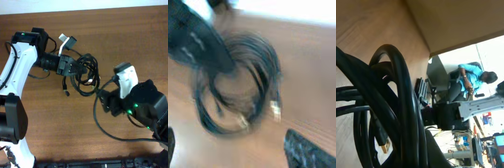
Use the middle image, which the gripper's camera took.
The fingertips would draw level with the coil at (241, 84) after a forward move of 0.35 m.
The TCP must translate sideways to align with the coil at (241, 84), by 0.03 m right.
